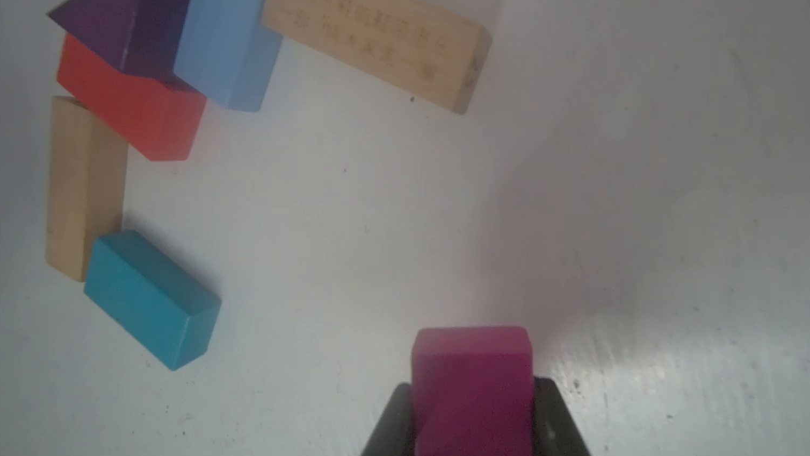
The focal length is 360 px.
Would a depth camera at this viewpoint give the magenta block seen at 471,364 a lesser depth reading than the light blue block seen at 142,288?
yes
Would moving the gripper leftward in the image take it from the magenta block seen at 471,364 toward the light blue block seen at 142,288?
yes
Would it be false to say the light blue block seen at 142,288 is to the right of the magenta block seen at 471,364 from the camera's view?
yes
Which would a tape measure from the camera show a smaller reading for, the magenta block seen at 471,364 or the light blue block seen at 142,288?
the magenta block
